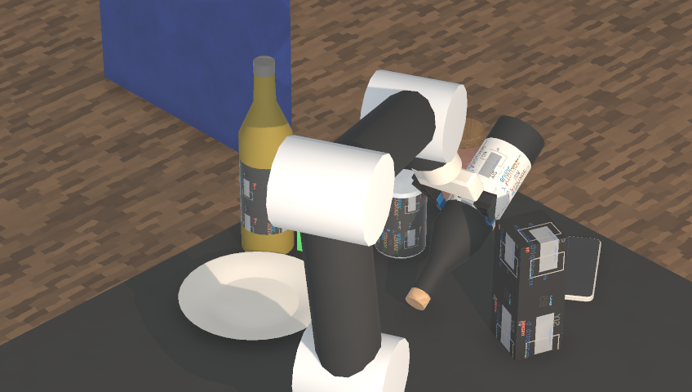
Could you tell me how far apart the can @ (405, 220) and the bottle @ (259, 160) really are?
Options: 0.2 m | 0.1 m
0.2 m

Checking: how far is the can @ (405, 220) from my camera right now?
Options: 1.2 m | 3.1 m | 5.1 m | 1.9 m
3.1 m

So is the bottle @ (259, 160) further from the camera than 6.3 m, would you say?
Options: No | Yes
No

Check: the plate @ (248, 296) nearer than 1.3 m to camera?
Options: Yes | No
No

